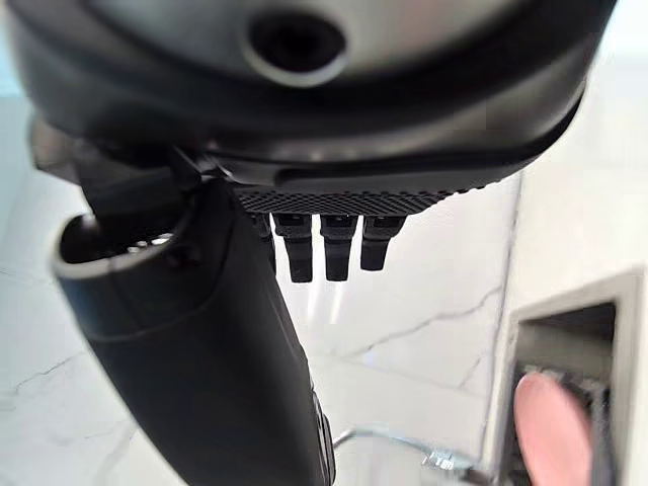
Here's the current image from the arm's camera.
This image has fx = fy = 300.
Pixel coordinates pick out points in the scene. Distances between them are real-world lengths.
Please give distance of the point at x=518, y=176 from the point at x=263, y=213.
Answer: approx. 801 millimetres
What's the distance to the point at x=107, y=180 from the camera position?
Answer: approx. 50 millimetres
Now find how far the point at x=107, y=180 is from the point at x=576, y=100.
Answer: approx. 89 millimetres
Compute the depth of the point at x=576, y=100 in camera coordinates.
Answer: approx. 61 millimetres
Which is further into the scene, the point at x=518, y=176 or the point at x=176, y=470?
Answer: the point at x=518, y=176
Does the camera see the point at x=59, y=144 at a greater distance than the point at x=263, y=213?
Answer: no
